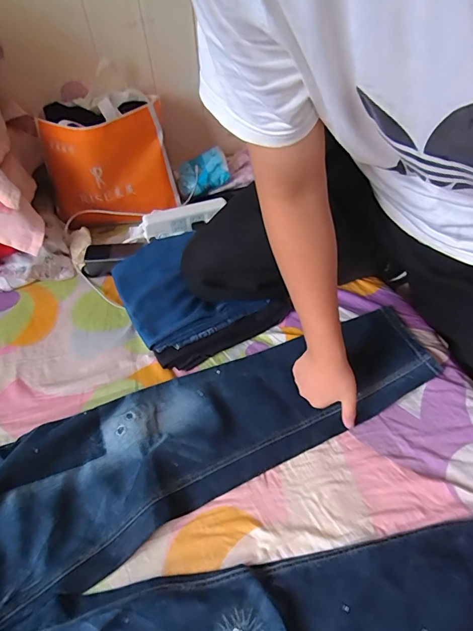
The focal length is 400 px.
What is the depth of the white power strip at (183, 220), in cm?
86.6
